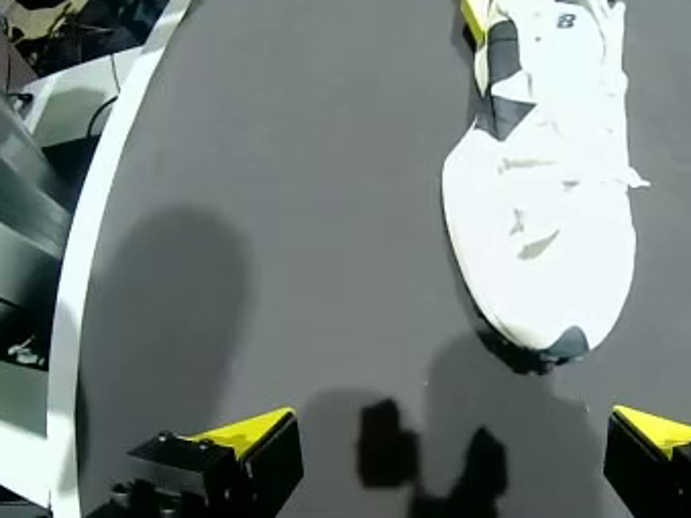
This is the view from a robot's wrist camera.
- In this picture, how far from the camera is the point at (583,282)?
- 18.6 cm or so.
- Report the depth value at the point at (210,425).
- Depth: 24.9 cm.
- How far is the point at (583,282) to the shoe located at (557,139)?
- ~8.0 cm
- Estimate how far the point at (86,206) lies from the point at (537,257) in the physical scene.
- I get 35.8 cm.
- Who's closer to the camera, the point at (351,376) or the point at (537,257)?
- I'd say the point at (537,257).
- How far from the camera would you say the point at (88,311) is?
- Around 29.3 cm.
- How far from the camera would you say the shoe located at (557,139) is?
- Close to 20.6 cm.
